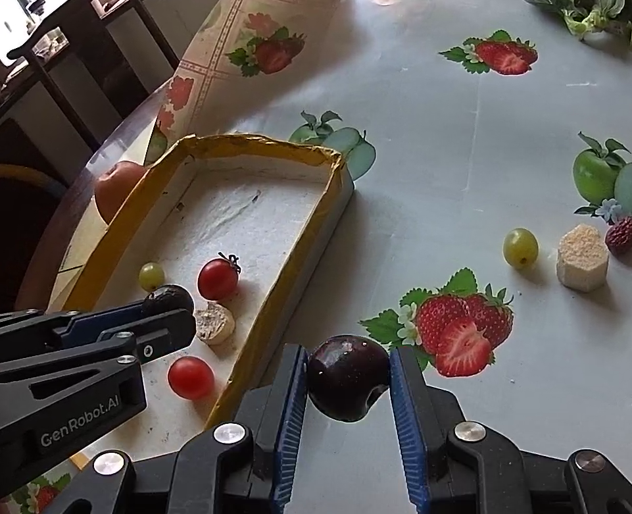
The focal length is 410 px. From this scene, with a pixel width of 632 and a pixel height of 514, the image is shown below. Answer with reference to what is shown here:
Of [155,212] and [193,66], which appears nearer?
[155,212]

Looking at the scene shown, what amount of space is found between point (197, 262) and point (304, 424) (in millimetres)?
173

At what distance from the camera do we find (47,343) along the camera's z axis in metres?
0.163

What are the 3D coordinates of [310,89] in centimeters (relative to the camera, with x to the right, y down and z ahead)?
(-0.8, -17.1, 39.2)

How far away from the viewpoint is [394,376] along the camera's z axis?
111 millimetres

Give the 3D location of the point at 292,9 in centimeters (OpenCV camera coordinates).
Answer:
(-3.4, -30.7, 43.8)

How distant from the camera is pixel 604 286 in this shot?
214 mm

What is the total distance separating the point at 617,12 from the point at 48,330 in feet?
1.765

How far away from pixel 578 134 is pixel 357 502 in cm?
31.1

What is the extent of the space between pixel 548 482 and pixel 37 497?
404mm

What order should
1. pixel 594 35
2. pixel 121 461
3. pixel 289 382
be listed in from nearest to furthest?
pixel 121 461 → pixel 289 382 → pixel 594 35

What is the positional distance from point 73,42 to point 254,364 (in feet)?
3.965

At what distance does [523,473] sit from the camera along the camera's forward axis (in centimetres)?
6.0

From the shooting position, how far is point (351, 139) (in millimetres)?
350

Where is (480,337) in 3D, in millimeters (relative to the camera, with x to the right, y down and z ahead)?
(100, 50, 231)

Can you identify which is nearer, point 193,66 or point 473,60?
point 473,60

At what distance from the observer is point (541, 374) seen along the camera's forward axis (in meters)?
0.203

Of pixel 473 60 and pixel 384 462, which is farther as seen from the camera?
pixel 473 60

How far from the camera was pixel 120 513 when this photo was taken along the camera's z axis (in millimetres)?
54

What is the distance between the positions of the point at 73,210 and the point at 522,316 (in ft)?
2.060

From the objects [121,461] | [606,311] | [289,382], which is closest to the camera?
[121,461]

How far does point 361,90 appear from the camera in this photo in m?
0.364

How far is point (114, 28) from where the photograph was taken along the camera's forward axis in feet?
3.297
